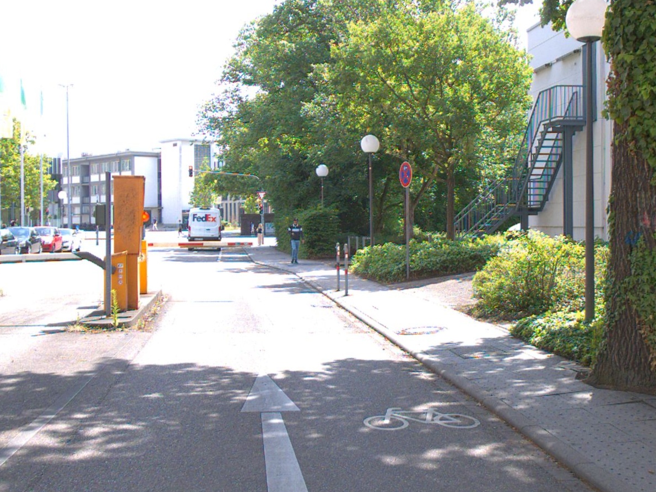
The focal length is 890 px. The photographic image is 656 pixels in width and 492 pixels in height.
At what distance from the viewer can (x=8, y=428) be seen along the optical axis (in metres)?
6.55

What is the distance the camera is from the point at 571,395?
7.40m

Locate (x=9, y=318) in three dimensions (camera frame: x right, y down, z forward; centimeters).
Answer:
(-503, 109, 1417)

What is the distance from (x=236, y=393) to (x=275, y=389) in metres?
0.36

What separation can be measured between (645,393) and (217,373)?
4.04m

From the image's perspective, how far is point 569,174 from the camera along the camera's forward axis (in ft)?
86.6

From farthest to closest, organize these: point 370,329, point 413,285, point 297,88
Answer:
point 297,88, point 413,285, point 370,329

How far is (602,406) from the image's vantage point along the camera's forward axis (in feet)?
23.0

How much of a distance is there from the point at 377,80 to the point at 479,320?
51.0 ft

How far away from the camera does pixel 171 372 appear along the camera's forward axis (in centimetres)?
902

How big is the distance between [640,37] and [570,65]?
21871 millimetres

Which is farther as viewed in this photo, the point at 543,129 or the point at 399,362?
the point at 543,129

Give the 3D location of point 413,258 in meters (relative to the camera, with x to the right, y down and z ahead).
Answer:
(2.13, 0.30, 22.02)

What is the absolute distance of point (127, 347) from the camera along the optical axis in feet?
35.4

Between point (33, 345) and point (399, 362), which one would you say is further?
point (33, 345)

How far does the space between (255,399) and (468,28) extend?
60.7 feet

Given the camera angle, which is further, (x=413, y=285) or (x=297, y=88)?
(x=297, y=88)

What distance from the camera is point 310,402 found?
24.6 ft

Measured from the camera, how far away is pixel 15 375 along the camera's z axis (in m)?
8.76

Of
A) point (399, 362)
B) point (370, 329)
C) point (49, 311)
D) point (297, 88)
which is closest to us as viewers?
point (399, 362)

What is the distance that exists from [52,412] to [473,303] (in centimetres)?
949

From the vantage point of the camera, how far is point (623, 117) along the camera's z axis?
745cm

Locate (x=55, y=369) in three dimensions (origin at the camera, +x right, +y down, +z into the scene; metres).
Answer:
(-2.79, 1.20, 9.18)
